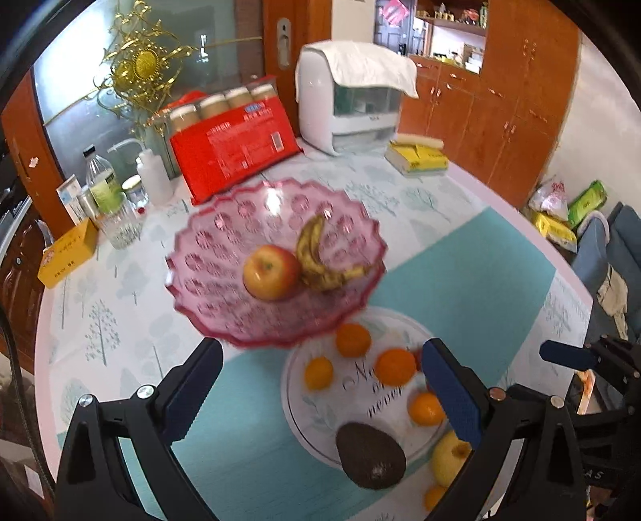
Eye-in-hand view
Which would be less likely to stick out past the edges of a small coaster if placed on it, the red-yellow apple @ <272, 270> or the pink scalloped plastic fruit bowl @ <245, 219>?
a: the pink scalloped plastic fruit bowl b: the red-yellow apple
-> b
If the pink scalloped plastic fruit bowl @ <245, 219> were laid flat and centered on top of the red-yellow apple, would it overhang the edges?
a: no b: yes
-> b
